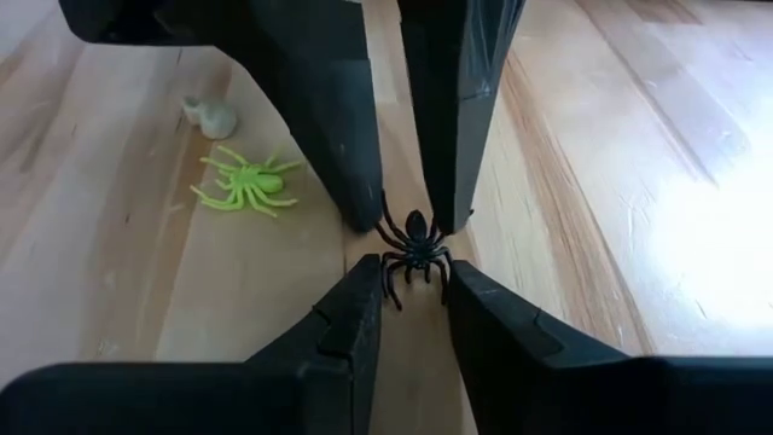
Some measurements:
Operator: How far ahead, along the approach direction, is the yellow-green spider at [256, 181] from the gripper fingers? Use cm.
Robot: around 2.6 cm
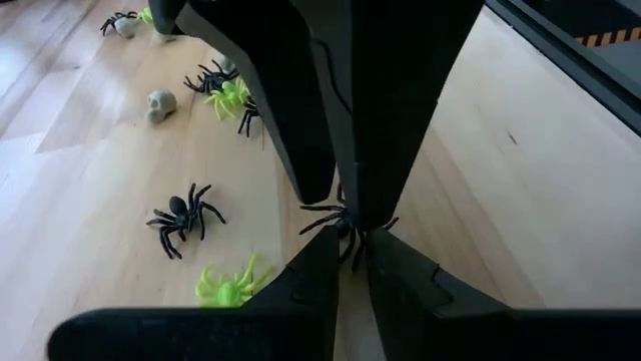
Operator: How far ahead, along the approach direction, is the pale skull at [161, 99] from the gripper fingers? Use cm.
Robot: around 7.9 cm
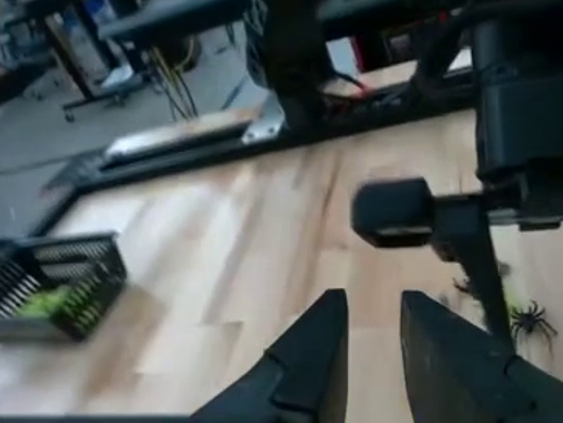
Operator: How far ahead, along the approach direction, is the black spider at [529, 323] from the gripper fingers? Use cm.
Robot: around 18.2 cm
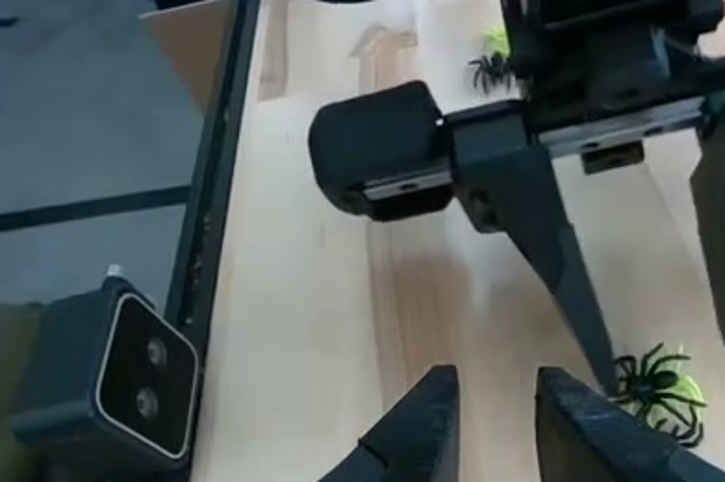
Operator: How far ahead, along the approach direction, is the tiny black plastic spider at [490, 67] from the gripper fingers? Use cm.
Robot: around 23.5 cm
